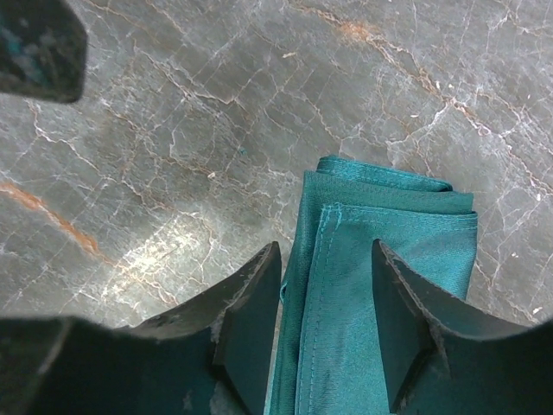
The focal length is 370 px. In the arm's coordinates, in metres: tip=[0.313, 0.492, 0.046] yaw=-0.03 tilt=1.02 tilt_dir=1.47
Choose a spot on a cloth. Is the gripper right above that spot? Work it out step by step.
Cloth: pixel (368, 202)
Where the gripper would land: (324, 251)
Offset right in the picture ≈ 0.019 m
Offset up in the picture ≈ 0.021 m
Picture right, in the arm's axes = (cos(yaw), sin(yaw)) = (cos(-0.03), sin(-0.03)) = (1.000, -0.030)
Picture up, in the arm's axes = (-sin(yaw), cos(yaw)) = (0.030, 1.000)
Move = offset right · picture right + offset up · picture up = 0.019 · (1.000, -0.030) + 0.021 · (0.030, 1.000) = (0.020, 0.020) m
Target = tip + move = (0.313, 0.492) + (0.020, 0.020) = (0.333, 0.512) m
Length of the move = √(0.020² + 0.020²) = 0.028 m
Lined up (within 0.02 m)? 0.028 ≥ 0.02, so no
